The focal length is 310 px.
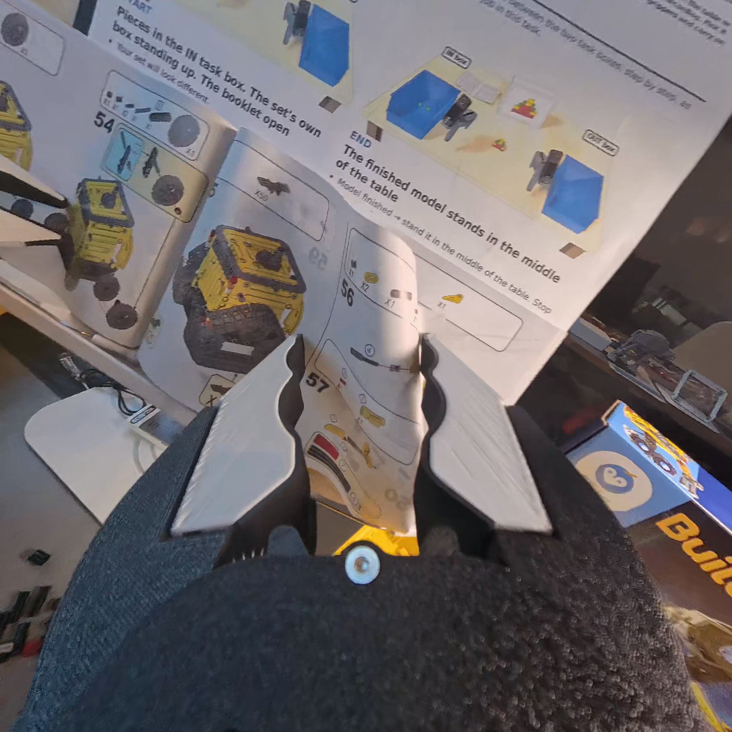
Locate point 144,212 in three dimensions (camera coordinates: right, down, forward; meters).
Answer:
(-0.112, -0.077, 0.155)

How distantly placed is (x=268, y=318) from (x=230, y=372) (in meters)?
0.036

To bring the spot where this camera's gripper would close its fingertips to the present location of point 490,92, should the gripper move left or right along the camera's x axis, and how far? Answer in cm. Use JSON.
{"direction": "right", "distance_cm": 5.3}

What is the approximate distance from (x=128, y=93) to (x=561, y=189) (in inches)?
8.18

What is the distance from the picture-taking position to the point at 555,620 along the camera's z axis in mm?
45

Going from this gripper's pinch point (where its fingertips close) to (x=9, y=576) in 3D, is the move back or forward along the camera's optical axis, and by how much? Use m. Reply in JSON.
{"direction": "forward", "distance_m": 0.054}

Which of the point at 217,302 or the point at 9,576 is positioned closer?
the point at 217,302

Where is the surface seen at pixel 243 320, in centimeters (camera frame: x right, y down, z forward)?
(-6.2, -2.3, 15.6)

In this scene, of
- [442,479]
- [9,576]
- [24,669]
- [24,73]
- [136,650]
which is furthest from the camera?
[9,576]

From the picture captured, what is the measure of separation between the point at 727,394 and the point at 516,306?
1.762 metres

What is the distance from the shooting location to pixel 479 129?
5.26 inches

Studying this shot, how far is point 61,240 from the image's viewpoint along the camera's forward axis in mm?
166

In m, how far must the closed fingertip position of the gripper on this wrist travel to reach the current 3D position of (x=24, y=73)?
0.221

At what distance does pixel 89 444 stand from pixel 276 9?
0.339m

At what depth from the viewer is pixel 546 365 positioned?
2.045m

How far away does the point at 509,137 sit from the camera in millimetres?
132

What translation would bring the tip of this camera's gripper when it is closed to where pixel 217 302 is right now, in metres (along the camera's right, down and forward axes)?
(-0.076, -0.018, 0.004)

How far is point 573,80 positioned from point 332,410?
0.177 m

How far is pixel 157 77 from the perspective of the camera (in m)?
0.151

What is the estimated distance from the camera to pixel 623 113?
0.411ft

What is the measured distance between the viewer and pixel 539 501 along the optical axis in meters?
0.066

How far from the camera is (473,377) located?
4.11 inches

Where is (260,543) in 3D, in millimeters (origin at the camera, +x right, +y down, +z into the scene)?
(-23, 39, 67)

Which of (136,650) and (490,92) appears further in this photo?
(490,92)

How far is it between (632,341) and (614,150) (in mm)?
1450

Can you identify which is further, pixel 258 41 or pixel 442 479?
pixel 258 41

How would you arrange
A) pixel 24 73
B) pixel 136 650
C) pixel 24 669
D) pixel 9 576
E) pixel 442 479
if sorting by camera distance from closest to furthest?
1. pixel 136 650
2. pixel 442 479
3. pixel 24 73
4. pixel 24 669
5. pixel 9 576
